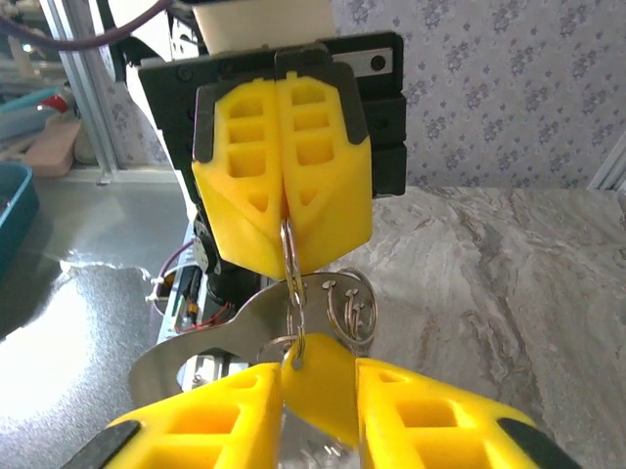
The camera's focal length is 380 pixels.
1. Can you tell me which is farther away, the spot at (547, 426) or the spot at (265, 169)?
The spot at (547, 426) is farther.
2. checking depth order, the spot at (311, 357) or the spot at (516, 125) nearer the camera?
That would be the spot at (311, 357).
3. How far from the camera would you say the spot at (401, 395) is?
7.2 centimeters from the camera.
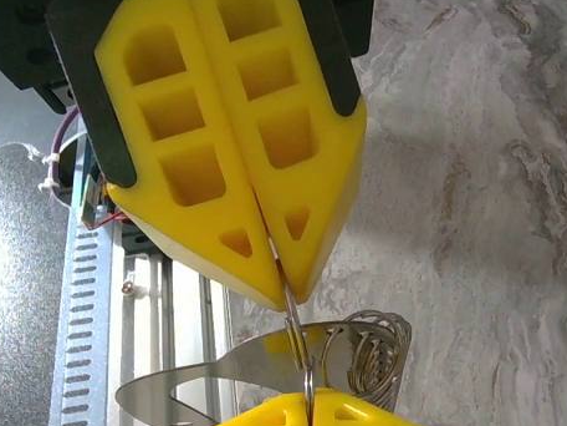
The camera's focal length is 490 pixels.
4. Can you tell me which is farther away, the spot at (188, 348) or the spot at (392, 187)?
The spot at (392, 187) is farther.
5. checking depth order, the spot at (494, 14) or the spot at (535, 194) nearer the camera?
That would be the spot at (535, 194).
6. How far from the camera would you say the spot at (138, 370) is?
35.0 centimeters from the camera.
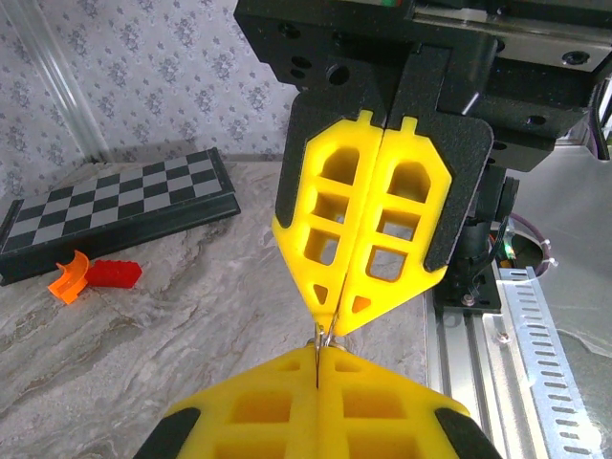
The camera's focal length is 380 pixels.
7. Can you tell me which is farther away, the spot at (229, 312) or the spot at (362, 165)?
The spot at (229, 312) is farther.
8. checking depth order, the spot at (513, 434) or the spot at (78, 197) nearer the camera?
That would be the spot at (513, 434).
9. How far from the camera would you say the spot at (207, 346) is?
41.2 centimeters from the camera.
